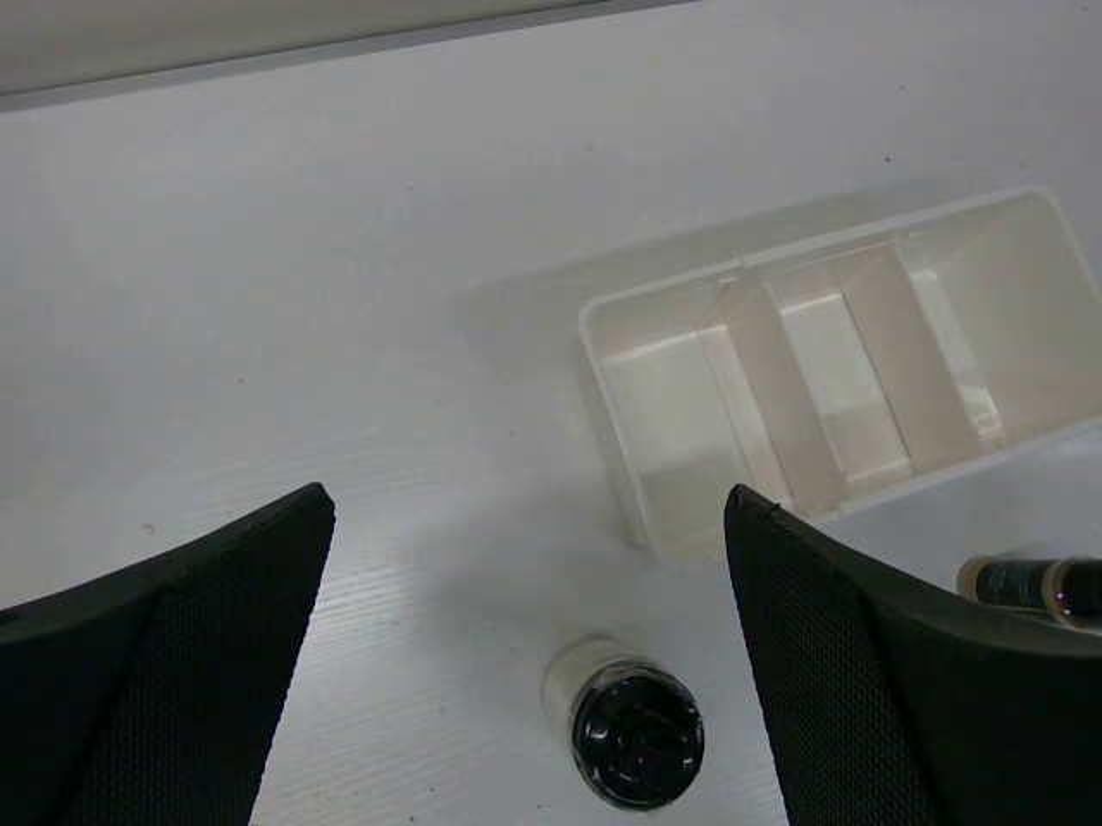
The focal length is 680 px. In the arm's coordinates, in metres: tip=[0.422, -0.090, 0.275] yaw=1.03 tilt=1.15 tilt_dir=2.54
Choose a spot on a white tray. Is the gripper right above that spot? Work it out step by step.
White tray: pixel (839, 370)
Spot straight below the gripper: (489, 562)
Offset right in the image ≈ 0.228 m
Offset up in the image ≈ 0.125 m
Image right, in the arm's axes = (cos(yaw), sin(yaw)) = (cos(1.03), sin(1.03)) = (0.515, 0.857)
Image up, in the arm's axes = (-sin(yaw), cos(yaw)) = (-0.857, 0.515)
Move = offset right · image right + offset up · image up = 0.228 · (0.515, 0.857) + 0.125 · (-0.857, 0.515) = (0.010, 0.260) m
Target = tip + move = (0.422, -0.090) + (0.010, 0.260) = (0.432, 0.170) m
Length of the move = √(0.010² + 0.260²) = 0.260 m
Lined up (within 0.02 m)? 0.260 ≥ 0.02, so no
